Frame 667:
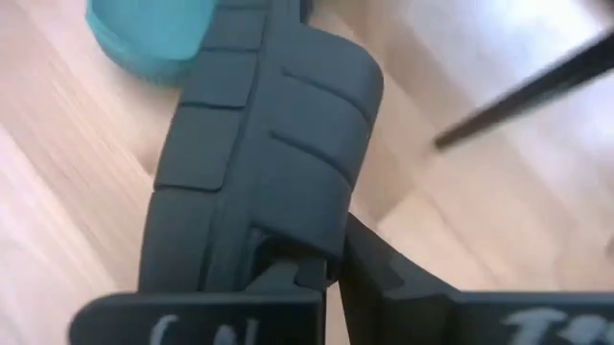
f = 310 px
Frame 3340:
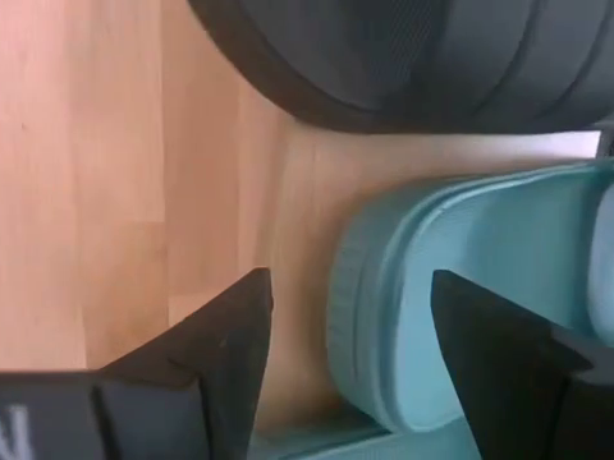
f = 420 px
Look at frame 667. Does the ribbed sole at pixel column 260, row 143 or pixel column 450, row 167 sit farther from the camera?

Pixel column 450, row 167.

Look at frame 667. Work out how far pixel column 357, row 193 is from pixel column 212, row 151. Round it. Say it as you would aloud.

Sixteen centimetres.

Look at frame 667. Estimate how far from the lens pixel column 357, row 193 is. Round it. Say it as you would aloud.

Twenty-two centimetres.

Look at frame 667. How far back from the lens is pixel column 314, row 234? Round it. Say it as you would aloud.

Eight centimetres.

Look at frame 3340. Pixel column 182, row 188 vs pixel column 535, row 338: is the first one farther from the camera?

Yes.

